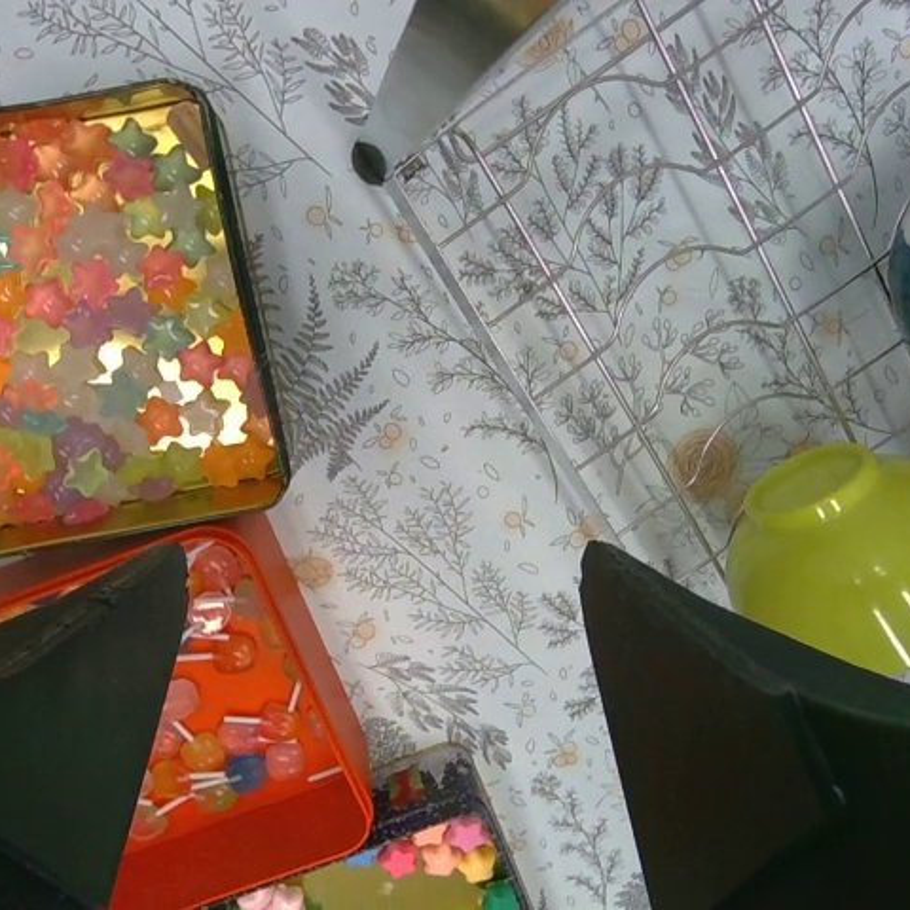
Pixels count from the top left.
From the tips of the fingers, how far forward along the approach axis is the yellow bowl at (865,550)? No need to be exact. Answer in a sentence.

For the fingertips to be even with the yellow bowl at (865,550), the arm must advance 3 in.

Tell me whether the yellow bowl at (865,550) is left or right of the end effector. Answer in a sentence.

Measured against the claw, the yellow bowl at (865,550) lies right.

